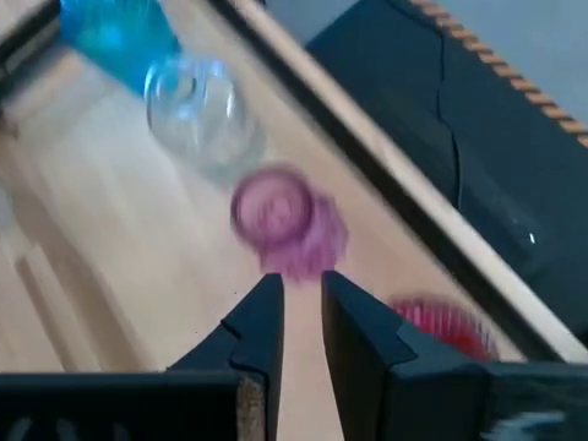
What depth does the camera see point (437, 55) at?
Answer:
51.7 inches
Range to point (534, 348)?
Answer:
14.3 inches
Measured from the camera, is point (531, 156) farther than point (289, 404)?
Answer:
yes
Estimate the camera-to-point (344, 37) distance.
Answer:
54.5 inches
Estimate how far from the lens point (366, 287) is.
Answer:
10.5 inches
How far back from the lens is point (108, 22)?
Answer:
9.7 inches
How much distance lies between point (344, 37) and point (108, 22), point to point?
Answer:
50.3 inches
